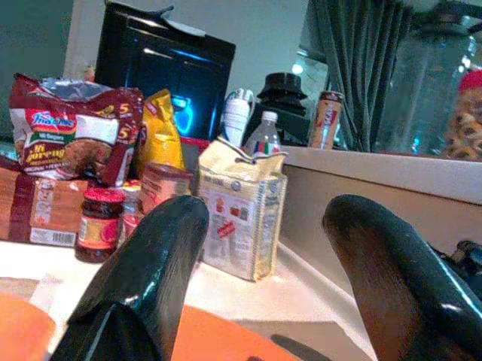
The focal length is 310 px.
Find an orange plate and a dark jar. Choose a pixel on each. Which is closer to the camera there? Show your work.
Orange plate: at (32, 327), depth ≈ 21.2 cm
Dark jar: at (96, 242), depth ≈ 44.3 cm
Compare the depths: 21.2 < 44.3
Closer to the camera: orange plate
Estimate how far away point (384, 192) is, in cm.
39.6
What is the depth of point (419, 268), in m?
0.061
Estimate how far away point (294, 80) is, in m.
1.020
